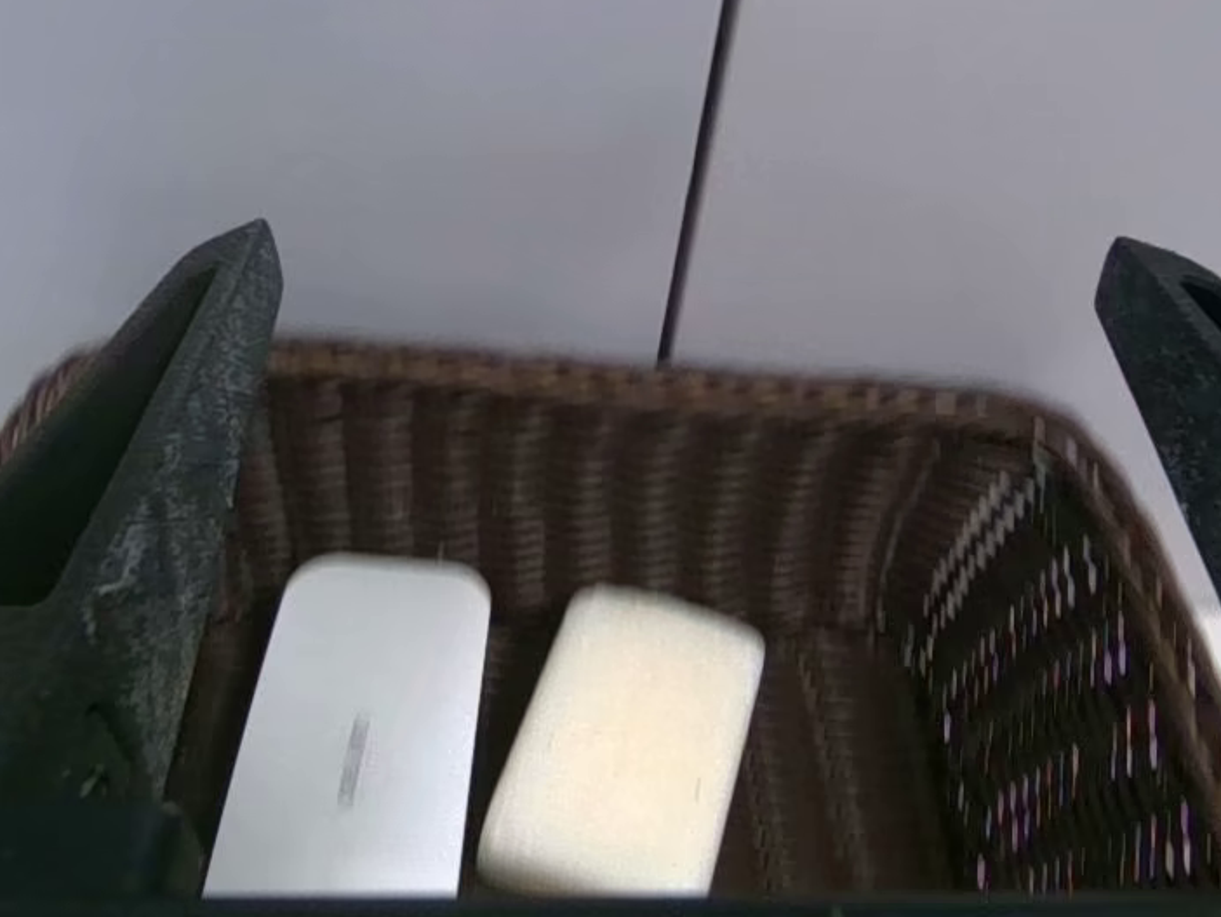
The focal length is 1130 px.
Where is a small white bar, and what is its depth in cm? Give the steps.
Pixel: (628, 745)
Endpoints: (520, 726), (736, 780)
Size in the image = sqrt((736 - 520)^2 + (780 - 726)^2) = 223 px
Real size: about 6.1 cm
Distance = focal length * real size / size in the image = 1130 * 6.1 / 223 = 30.9 cm
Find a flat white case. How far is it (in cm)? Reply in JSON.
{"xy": [359, 728], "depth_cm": 29.9}
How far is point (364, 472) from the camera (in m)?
0.329
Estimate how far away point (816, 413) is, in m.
0.314
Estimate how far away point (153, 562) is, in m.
0.084
